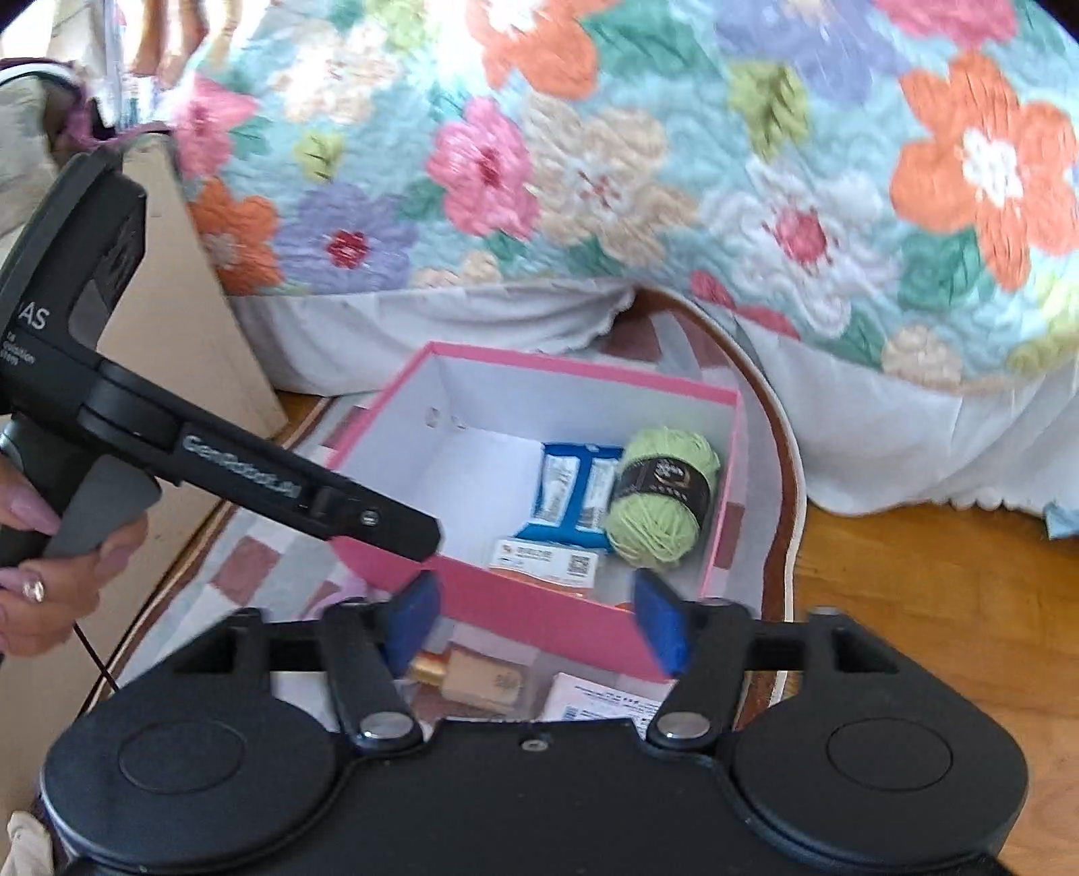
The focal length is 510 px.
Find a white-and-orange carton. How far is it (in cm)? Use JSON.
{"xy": [547, 563], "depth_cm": 36.2}
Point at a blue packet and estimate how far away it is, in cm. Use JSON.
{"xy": [574, 496], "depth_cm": 41.5}
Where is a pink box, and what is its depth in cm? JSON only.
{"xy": [540, 610], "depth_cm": 31.0}
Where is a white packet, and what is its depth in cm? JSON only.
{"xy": [601, 701], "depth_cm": 29.7}
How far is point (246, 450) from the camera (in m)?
0.129
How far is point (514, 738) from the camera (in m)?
0.057
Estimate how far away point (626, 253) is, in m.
0.388
